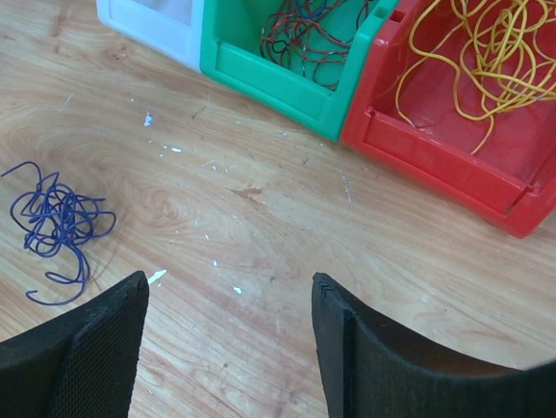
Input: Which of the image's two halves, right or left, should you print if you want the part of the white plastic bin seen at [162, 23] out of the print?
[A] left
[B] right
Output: [B]
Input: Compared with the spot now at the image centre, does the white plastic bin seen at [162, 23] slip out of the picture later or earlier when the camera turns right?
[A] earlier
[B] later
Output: [A]
